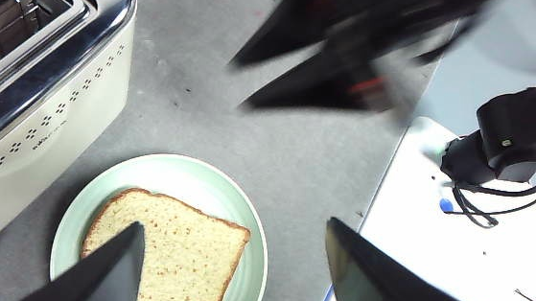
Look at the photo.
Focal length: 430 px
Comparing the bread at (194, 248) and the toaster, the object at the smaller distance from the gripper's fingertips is the toaster.
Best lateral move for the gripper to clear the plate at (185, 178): right.
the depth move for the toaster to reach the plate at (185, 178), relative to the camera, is farther
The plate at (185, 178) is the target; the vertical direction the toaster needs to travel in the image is down.
